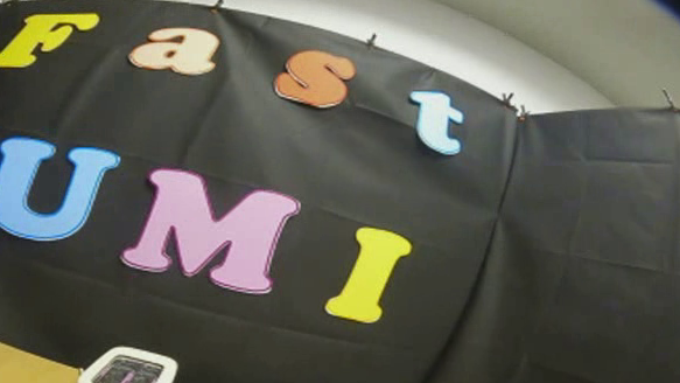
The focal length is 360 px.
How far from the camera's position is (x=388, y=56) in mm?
1065

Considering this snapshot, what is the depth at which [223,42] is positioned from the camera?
914mm

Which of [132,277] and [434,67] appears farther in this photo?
[434,67]

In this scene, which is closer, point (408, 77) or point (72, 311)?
point (72, 311)

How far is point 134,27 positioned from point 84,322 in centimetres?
99.5

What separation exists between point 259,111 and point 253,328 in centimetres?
62.8

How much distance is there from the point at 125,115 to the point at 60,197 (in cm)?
30.2

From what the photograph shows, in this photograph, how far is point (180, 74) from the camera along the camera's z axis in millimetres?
852

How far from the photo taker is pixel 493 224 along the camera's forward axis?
105.3cm

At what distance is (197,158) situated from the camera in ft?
2.688

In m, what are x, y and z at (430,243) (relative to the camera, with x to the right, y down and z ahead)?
(0.262, 0.150, 0.970)

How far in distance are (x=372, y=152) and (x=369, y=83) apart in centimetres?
25.9

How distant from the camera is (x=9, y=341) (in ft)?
1.847

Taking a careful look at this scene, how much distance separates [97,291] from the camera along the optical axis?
67.0cm

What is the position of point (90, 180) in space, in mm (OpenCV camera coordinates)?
(-601, -68, 719)

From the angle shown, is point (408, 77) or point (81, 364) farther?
point (408, 77)

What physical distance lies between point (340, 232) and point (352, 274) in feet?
0.408

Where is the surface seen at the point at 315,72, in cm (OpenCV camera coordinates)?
(-4.5, -40.1, 97.7)

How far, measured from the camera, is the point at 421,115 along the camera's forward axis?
3.417 feet

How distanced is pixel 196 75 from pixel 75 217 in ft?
1.764

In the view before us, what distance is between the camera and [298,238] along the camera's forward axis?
0.848 meters
